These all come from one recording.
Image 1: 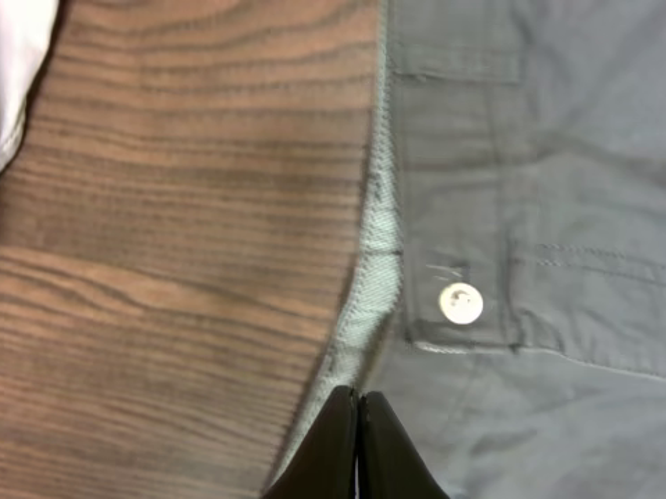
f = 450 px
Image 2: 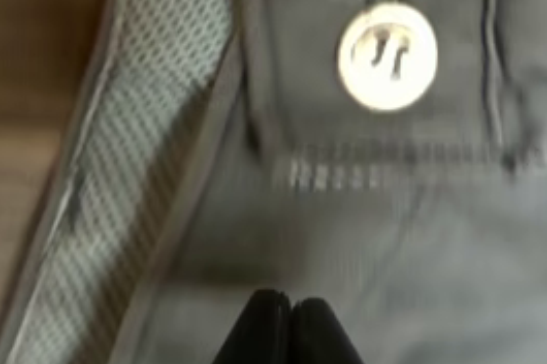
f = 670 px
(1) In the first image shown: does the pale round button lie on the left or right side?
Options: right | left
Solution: right
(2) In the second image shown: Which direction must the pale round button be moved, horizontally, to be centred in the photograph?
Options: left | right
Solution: left
